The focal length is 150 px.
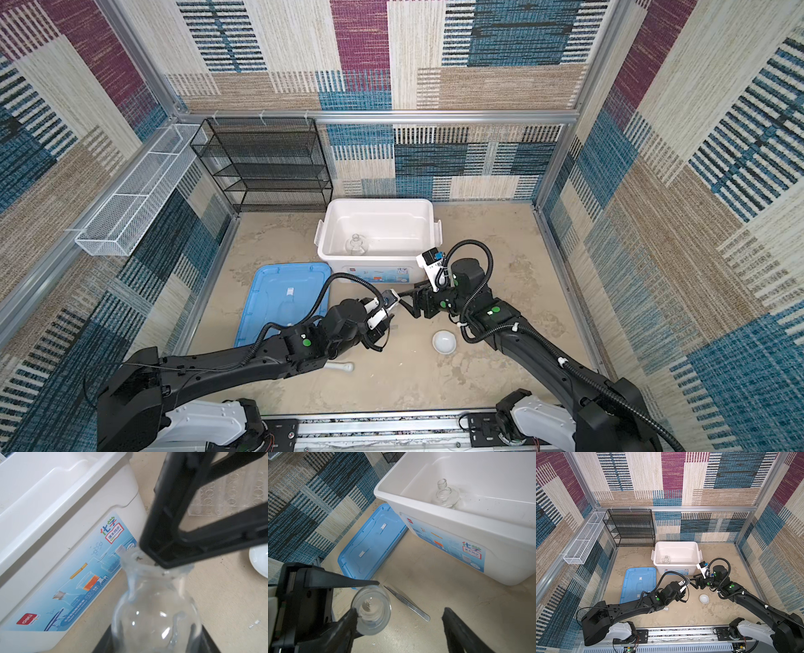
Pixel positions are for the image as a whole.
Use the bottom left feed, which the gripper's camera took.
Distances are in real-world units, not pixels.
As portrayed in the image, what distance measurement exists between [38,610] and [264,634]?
0.933 ft

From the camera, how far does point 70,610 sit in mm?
260

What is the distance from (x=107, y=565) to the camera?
26.2 centimetres

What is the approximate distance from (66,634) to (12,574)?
0.169 metres

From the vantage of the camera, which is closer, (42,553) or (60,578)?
(42,553)

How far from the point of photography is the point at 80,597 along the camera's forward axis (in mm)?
258

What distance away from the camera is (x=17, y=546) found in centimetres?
15.1

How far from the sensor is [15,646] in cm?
22.7

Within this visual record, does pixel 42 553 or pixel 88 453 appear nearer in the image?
pixel 42 553

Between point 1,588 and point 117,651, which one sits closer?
point 117,651

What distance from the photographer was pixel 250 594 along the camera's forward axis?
0.194 meters

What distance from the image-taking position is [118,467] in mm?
179

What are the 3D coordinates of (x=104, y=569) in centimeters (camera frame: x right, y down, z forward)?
(-4.5, 2.6, 26.3)

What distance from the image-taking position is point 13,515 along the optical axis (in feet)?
1.085

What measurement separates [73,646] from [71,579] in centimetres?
12.3

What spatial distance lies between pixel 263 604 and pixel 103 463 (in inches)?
9.90

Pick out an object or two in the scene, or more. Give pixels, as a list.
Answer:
- clear glass flask (155, 616)
- clear tube rack (227, 495)

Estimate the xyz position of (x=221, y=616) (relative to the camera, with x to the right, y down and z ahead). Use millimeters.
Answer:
(121, 82, 200)
